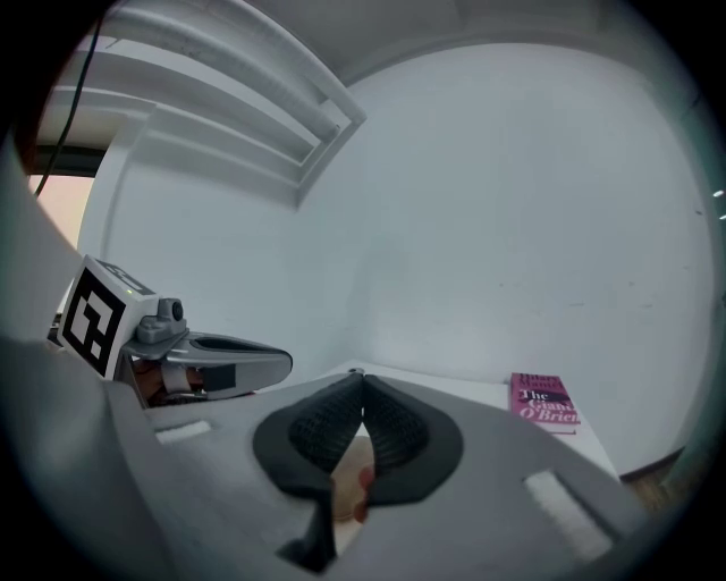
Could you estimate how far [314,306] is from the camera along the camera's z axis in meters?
0.902

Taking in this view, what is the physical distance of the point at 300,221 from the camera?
39.10 inches

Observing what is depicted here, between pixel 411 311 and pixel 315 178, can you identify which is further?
pixel 315 178

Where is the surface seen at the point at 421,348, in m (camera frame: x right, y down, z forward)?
(0.215, 0.221, 0.604)

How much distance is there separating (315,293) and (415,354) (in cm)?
58.3

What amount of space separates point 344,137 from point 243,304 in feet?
3.568

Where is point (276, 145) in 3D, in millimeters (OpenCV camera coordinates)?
(-571, -939, 850)

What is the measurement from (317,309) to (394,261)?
19.07 inches

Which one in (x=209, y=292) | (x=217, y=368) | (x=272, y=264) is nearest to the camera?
(x=217, y=368)

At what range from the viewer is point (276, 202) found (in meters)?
0.896

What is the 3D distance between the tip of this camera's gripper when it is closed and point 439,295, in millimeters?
544

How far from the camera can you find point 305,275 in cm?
94.8

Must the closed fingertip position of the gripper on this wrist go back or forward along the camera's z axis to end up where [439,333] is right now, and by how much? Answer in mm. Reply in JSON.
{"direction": "forward", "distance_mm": 465}

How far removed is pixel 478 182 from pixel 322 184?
798mm

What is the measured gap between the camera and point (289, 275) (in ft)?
3.179

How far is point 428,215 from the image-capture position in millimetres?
593

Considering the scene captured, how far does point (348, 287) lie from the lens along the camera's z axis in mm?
783

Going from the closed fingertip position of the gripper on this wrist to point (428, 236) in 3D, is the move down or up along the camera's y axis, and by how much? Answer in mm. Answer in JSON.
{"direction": "up", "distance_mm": 249}

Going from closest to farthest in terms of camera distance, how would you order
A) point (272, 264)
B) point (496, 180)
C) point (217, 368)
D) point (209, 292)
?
point (217, 368)
point (496, 180)
point (209, 292)
point (272, 264)

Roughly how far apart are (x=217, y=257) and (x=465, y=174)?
3.600 ft

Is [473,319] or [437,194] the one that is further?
[437,194]

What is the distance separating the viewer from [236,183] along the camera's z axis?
687mm

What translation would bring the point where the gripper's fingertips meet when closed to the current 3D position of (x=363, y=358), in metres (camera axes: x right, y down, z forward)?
(0.006, 0.252, 0.629)

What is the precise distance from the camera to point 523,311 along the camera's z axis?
42.6cm

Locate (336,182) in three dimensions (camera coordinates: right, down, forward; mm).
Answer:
(-149, -585, 837)

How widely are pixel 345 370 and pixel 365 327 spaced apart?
0.204 metres

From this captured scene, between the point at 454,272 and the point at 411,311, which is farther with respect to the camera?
the point at 411,311
